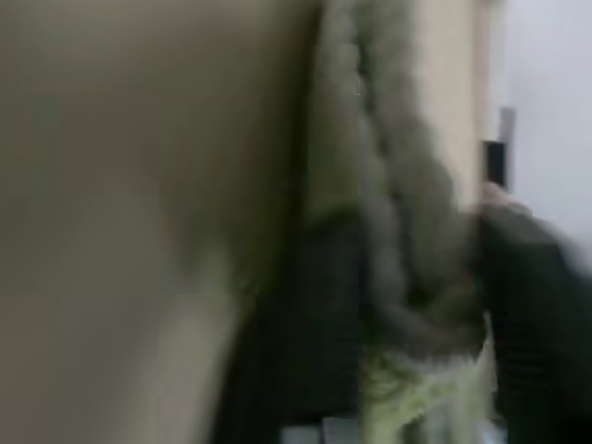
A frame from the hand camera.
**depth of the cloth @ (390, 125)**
around 10.2 centimeters

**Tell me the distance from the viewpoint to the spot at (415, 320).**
around 8.8 centimeters

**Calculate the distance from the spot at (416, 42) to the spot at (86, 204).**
around 6.4 centimeters

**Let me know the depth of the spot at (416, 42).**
around 11.0 centimeters

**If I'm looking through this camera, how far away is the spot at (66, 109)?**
around 7.5 centimeters

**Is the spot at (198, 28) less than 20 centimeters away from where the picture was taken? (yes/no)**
yes

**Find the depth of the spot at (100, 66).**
around 7.9 centimeters

